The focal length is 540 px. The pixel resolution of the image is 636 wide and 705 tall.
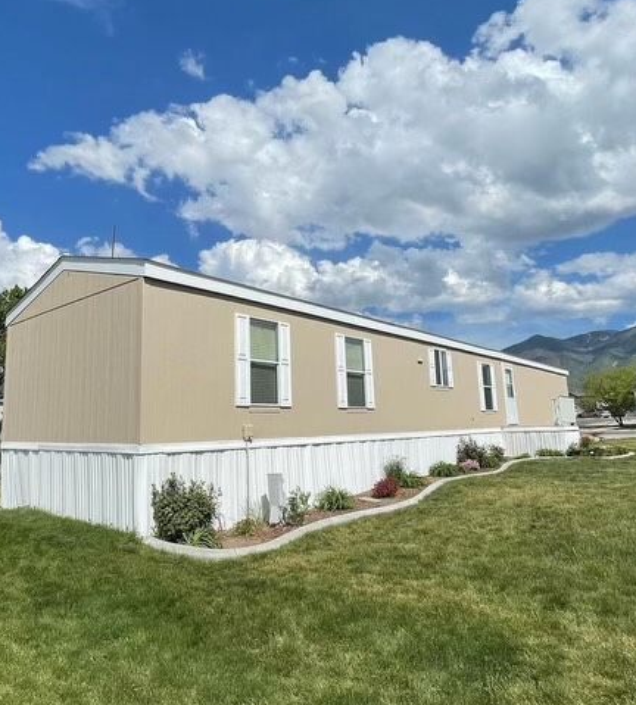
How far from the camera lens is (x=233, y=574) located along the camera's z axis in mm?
5901

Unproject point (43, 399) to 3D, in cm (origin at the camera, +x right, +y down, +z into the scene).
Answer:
(-513, 89, 961)

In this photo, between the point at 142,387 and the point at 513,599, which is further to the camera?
the point at 142,387

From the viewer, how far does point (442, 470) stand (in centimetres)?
1360

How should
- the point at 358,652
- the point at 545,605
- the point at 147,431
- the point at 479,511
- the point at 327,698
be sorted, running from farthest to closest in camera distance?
the point at 479,511
the point at 147,431
the point at 545,605
the point at 358,652
the point at 327,698

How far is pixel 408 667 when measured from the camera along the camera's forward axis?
3799 mm

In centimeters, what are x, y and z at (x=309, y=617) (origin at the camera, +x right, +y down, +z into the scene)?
(-8, 238, 472)

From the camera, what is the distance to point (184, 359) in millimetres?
7967

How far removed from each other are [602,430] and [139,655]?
3937cm

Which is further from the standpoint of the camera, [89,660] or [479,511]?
[479,511]

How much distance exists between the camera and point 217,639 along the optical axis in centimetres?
425

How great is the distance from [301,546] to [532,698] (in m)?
4.00

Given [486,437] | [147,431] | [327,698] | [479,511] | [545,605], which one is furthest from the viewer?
[486,437]

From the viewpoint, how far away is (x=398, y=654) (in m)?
4.00

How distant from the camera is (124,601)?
4.85 m

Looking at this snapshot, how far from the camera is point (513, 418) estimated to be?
19.1 meters

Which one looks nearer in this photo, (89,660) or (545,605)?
(89,660)

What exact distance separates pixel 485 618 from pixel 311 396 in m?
5.97

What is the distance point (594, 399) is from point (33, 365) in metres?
62.0

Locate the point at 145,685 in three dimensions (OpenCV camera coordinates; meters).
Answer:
(-1.18, 2.28, 3.44)

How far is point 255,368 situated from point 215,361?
0.98 m

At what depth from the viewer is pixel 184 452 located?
7617 mm

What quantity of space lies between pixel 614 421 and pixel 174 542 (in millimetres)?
59687
